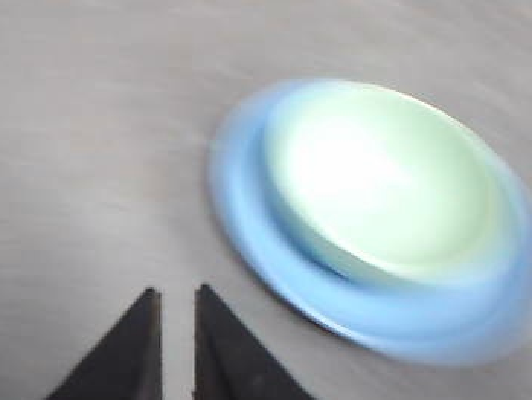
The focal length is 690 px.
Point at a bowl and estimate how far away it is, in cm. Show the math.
Pixel: (389, 177)
Edge pixels: (267, 183), (502, 183)
Apparent size = 502 - 267 = 235 px
Physical size ≈ 14.7 cm
Depth = focal length × physical size / apparent size = 690 × 14.7 / 235 = 43.2 cm
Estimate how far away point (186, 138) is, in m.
0.474
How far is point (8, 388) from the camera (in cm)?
34.8
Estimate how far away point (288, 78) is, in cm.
52.8
